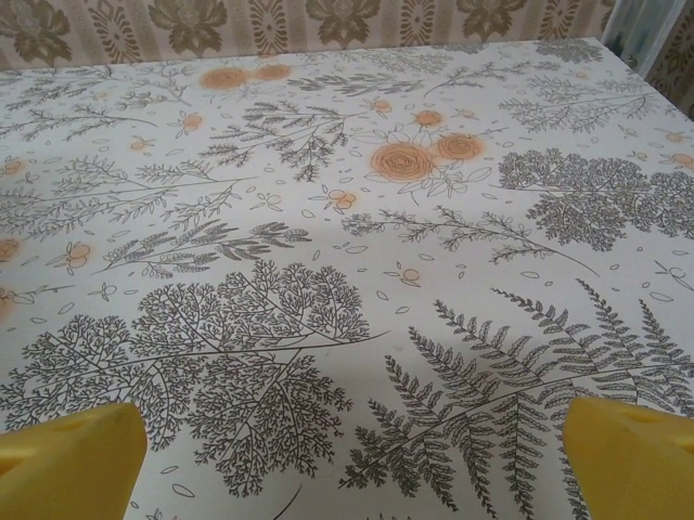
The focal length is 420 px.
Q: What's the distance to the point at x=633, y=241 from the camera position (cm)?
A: 22.0
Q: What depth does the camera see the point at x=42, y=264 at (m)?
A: 0.216
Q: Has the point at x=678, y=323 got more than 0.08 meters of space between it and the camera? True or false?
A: True
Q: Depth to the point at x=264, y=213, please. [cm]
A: 23.9
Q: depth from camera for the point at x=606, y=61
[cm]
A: 35.8
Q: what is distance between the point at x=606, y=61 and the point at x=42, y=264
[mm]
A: 439
